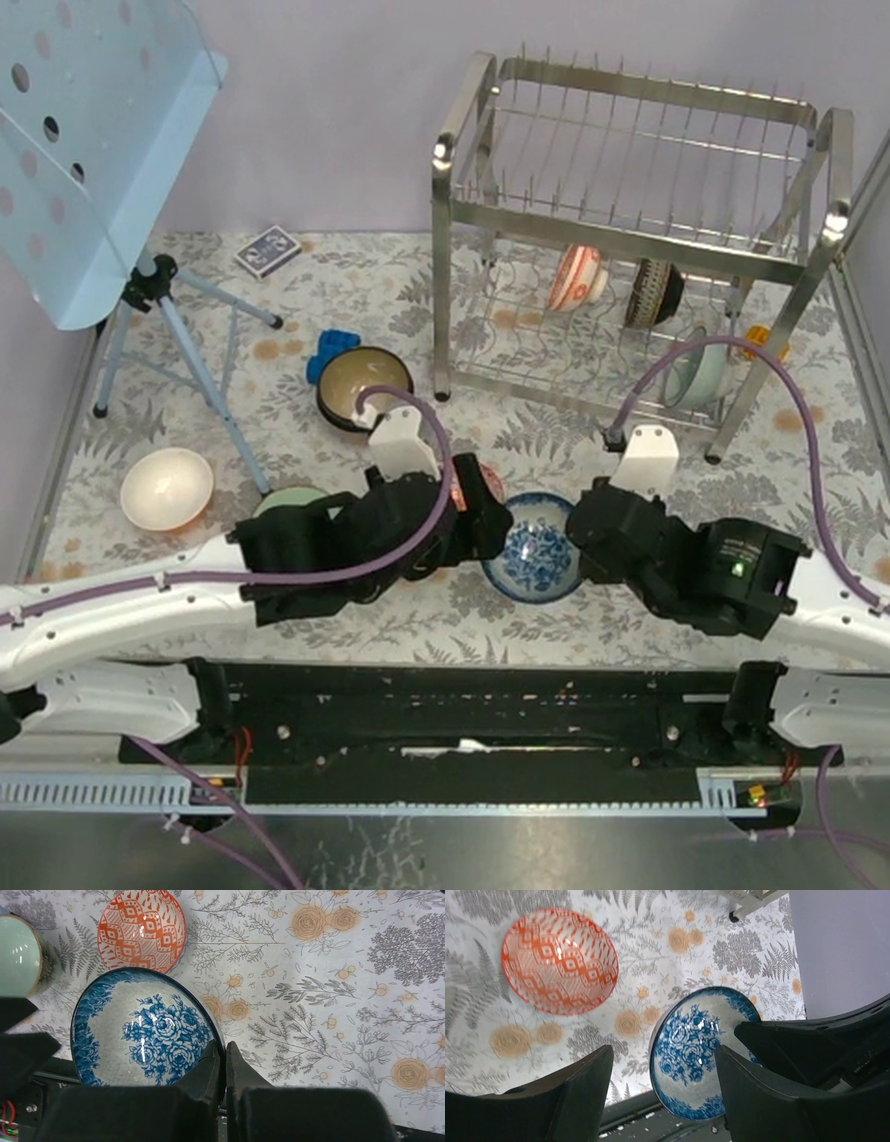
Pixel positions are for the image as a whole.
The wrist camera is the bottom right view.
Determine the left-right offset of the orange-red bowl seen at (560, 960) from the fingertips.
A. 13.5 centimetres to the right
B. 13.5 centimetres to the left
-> B
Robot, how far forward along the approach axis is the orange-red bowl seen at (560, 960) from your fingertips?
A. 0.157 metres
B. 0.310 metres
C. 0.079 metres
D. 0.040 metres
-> A
